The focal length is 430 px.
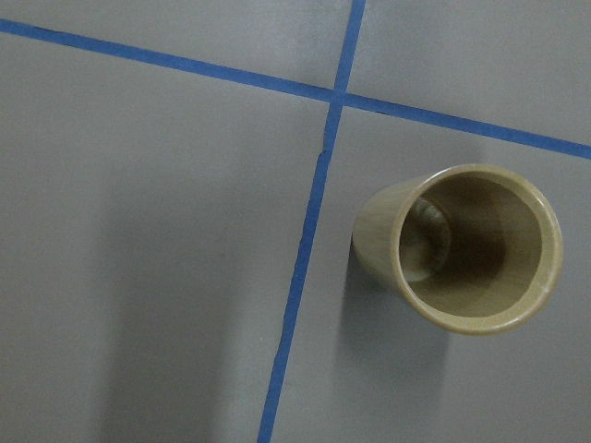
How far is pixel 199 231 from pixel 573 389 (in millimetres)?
321

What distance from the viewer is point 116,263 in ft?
1.08

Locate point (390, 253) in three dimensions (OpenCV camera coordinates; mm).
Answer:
(46, 16, 210)

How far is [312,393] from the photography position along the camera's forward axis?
333 millimetres

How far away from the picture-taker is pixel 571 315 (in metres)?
0.34

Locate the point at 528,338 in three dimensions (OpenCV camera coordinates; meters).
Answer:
(0.183, 0.093, 0.336)

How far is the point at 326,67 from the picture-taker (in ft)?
1.09

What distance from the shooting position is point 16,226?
32.7cm

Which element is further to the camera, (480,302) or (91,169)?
(91,169)

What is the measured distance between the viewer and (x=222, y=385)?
33.1 centimetres

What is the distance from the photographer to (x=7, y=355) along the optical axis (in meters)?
0.33

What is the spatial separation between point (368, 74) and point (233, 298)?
0.669ft

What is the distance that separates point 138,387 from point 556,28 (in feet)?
1.41

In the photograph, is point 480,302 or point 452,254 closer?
point 480,302

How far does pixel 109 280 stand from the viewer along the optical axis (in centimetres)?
32.9

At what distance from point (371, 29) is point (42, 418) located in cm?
39.5

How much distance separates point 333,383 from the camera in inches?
13.11

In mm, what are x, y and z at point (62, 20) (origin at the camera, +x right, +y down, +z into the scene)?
(-180, -154, 328)

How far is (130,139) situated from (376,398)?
27.7 centimetres

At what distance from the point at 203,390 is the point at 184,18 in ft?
0.95

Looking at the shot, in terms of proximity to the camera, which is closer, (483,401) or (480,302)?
(480,302)
